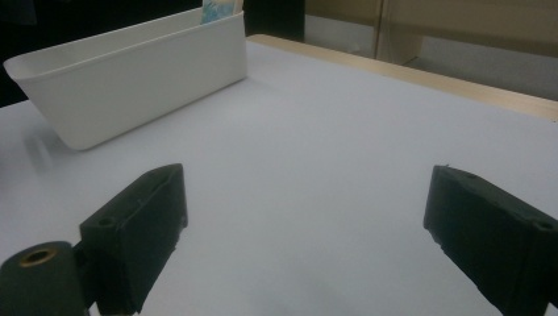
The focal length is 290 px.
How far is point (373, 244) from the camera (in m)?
0.209
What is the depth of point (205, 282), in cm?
19.7
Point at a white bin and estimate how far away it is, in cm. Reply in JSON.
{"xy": [103, 82], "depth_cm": 30.8}
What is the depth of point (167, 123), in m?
0.363
